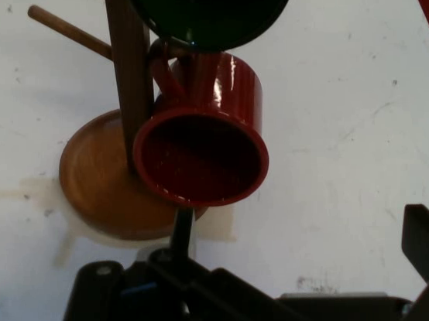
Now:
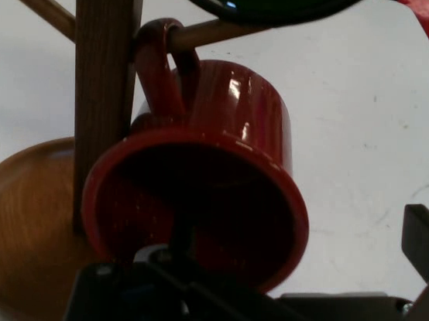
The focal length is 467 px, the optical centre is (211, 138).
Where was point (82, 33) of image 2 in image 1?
[116, 58]
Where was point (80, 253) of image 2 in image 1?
[137, 186]
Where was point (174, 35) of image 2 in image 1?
[171, 49]
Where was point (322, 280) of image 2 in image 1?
[301, 183]
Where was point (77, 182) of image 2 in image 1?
[127, 142]
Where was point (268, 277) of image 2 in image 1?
[251, 184]
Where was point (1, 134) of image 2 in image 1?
[66, 113]
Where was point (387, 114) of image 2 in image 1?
[359, 49]
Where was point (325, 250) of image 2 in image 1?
[304, 163]
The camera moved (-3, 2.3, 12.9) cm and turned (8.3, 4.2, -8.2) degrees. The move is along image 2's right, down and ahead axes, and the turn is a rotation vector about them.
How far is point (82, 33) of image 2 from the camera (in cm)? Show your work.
In image 1: (116, 58)
Lens distortion: small
With the camera's turn undone = (116, 58) rotated by (-8.3, -4.2, 8.2) degrees = (89, 110)
Parallax in y = 110 - 33 = 77 px
Pixels from centre = 110 - 138 = -28 px
Depth = (focal length * move down - pixels from centre * move ahead) / parallax = (467 * 2.3 - (-28) * 12.9) / 77 = (1074.1 - (-361.2)) / 77 = 1435.3 / 77 = 18.6 cm
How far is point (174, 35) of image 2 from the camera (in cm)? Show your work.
In image 1: (171, 49)
Lens distortion: small
With the camera's turn undone = (171, 49) rotated by (-8.3, -4.2, 8.2) degrees = (146, 110)
Parallax in y = 110 - 35 = 75 px
Pixels from centre = 110 - 138 = -28 px
Depth = (focal length * move down - pixels from centre * move ahead) / parallax = (467 * 2.3 - (-28) * 12.9) / 75 = (1074.1 - (-361.2)) / 75 = 1435.3 / 75 = 19.1 cm
